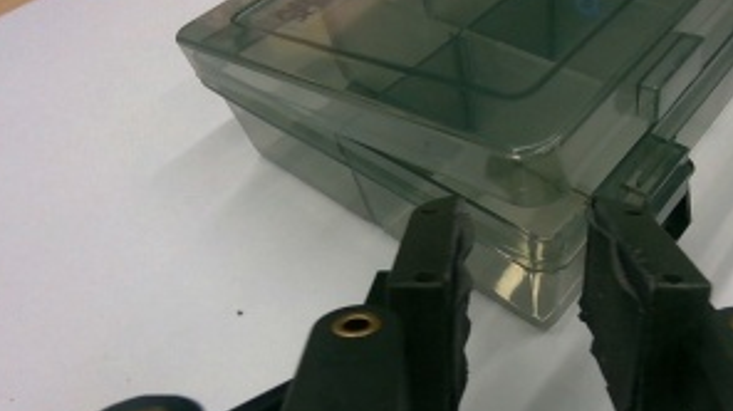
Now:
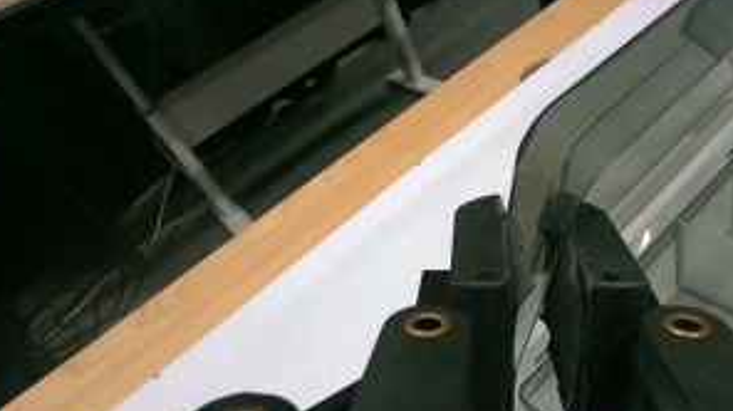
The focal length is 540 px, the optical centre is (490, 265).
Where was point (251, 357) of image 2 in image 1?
out of view
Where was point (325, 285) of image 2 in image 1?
[48, 33]
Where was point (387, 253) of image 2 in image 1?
[131, 5]
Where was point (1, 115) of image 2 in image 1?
out of view
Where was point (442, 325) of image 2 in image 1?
on the gripper
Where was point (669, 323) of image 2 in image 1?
on the gripper
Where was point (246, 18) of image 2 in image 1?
out of view
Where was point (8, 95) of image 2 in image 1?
out of view
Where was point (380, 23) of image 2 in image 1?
out of view
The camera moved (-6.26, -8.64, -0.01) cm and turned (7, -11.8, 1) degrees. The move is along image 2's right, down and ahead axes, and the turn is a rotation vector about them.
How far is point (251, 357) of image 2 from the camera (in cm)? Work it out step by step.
In image 1: out of view, so can't triangulate
Estimated depth: about 28.5 cm
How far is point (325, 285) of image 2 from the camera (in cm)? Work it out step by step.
In image 1: (48, 33)
Lens distortion: small
Corrected for the turn = (48, 33) rotated by (-7, 11.8, -1) degrees = (219, 137)
Disparity in y = 137 - 285 = -148 px
Pixels from centre = 137 - 265 = -128 px
Depth = (focal length * move down - pixels from centre * move ahead) / disparity = (540 * (-8.64) - (-128) * (-0.01)) / (-148) = (-4665.6 - 1.28) / (-148) = -4666.88 / (-148) = 31.5 cm
